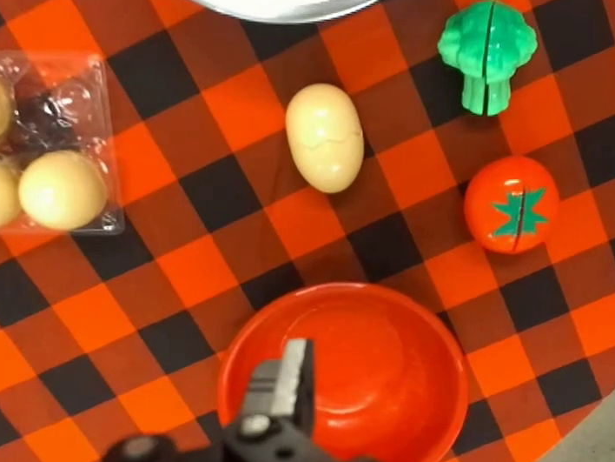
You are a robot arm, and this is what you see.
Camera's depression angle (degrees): 73
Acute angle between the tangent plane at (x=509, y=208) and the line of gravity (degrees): 72
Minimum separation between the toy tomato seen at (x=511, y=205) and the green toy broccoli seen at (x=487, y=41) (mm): 27
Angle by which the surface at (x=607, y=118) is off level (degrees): 0
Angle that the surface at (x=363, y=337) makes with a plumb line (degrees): 88
